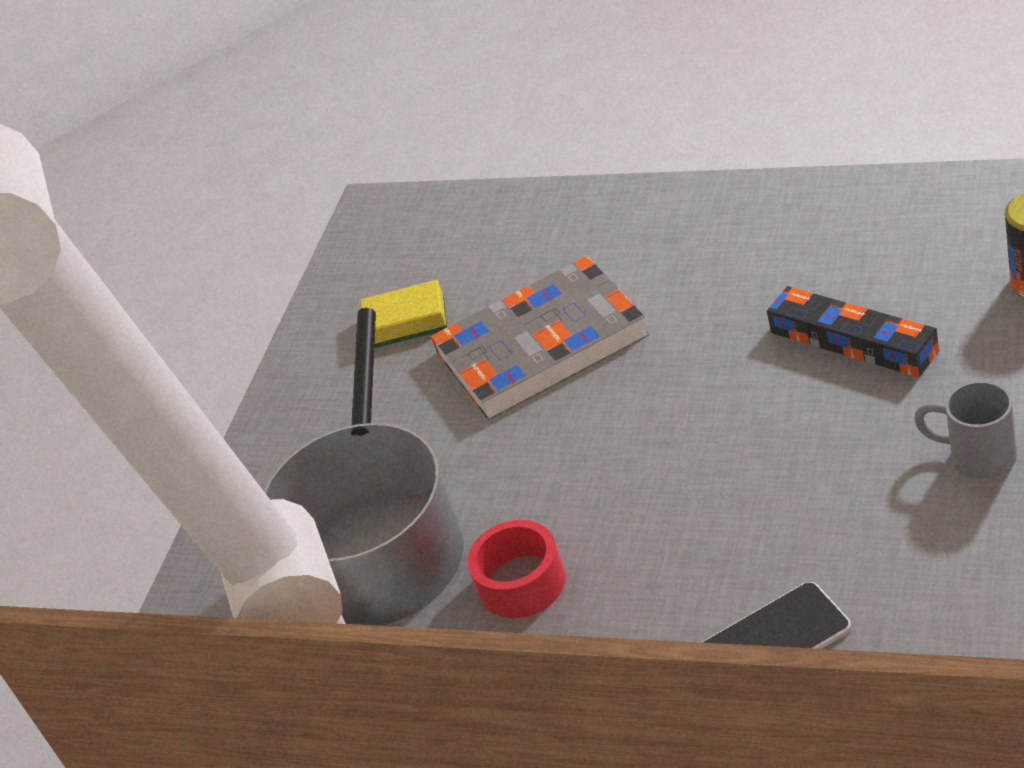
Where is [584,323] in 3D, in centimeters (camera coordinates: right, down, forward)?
(8.7, -7.3, 221.4)

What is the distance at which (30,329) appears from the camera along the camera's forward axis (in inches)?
59.22

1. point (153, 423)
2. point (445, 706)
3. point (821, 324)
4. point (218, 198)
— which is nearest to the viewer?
point (153, 423)

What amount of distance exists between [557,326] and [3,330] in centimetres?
207.6

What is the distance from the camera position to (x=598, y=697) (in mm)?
1627

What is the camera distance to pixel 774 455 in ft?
6.640

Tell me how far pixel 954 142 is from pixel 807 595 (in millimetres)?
1982

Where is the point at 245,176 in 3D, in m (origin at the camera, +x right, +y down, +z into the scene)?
(-0.600, -0.467, 4.156)

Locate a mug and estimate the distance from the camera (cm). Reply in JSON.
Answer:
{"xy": [976, 428], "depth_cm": 187.7}

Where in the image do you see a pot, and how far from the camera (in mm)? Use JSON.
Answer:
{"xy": [374, 504], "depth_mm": 2115}

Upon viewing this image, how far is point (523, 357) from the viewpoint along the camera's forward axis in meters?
2.196

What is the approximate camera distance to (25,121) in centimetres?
441.2

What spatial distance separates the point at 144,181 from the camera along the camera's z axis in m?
4.243

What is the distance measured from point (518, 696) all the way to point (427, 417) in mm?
609

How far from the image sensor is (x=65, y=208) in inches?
167.01

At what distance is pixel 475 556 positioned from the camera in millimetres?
1957

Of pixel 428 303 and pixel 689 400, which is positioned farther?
pixel 428 303

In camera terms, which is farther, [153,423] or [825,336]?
[825,336]

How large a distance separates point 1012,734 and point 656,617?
46.8 centimetres
